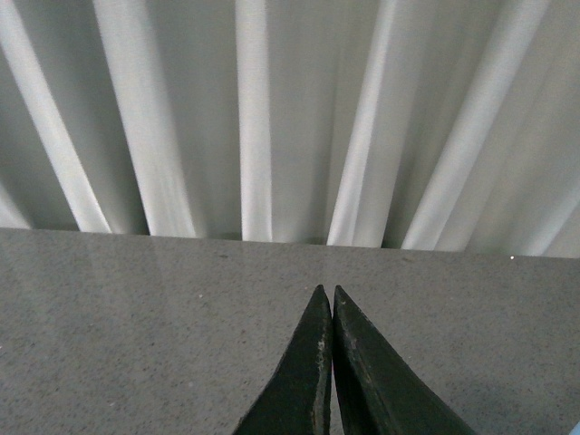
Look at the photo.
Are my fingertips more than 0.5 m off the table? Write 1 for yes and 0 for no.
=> 0
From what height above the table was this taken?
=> 0.344 m
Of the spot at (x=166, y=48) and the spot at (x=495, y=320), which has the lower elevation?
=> The spot at (x=495, y=320)
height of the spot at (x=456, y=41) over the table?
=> 0.293 m
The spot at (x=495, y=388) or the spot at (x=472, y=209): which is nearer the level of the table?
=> The spot at (x=495, y=388)
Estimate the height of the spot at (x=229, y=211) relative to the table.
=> 0.039 m
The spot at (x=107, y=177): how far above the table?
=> 0.105 m
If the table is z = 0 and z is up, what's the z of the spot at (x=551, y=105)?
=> 0.228 m
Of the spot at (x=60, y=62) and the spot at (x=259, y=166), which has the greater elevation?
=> The spot at (x=60, y=62)
